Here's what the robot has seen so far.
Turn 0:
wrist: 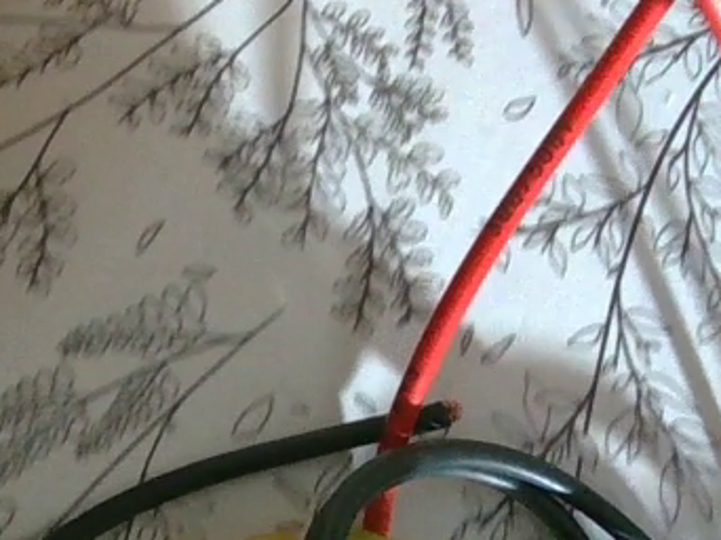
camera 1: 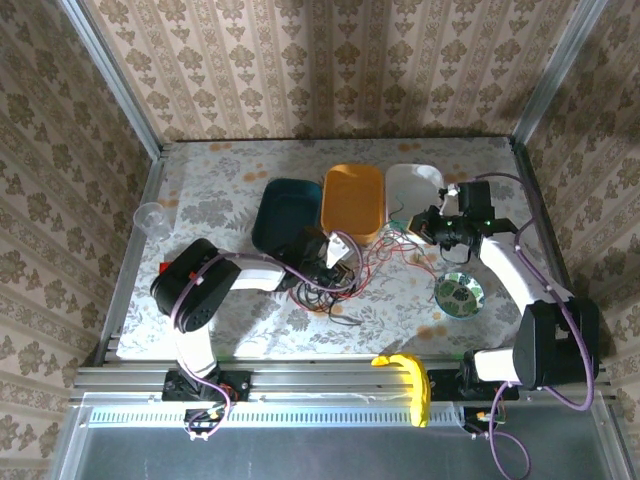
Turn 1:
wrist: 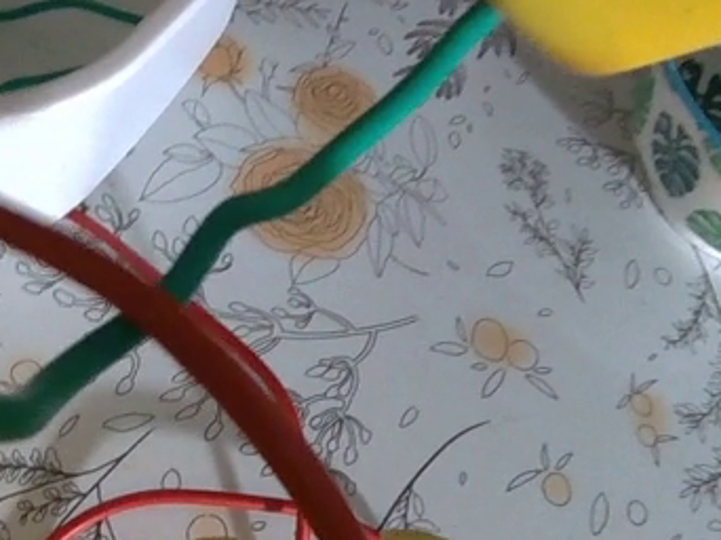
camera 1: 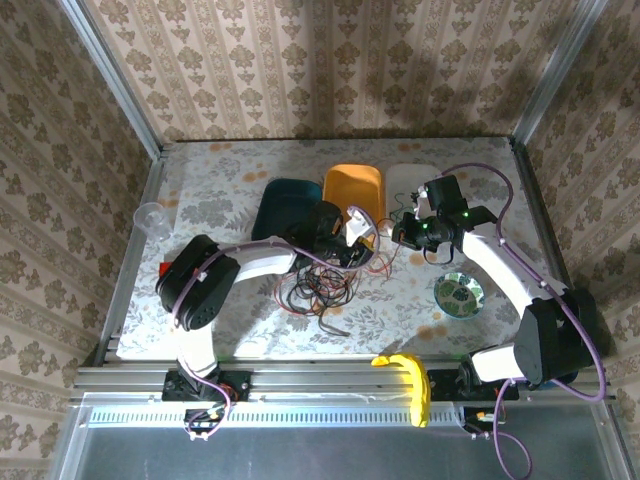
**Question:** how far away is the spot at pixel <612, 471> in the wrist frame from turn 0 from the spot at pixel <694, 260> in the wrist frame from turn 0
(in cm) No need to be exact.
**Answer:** About 3 centimetres

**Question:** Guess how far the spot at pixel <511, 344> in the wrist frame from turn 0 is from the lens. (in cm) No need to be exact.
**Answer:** About 11 centimetres

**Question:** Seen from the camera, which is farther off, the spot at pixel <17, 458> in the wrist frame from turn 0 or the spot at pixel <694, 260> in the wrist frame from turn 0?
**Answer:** The spot at pixel <694, 260> in the wrist frame from turn 0

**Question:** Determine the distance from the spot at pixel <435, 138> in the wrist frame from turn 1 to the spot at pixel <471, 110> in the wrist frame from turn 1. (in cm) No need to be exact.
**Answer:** About 2 centimetres

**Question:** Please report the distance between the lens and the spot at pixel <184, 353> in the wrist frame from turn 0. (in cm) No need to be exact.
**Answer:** About 10 centimetres

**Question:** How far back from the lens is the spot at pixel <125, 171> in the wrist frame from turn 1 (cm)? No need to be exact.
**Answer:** About 22 centimetres

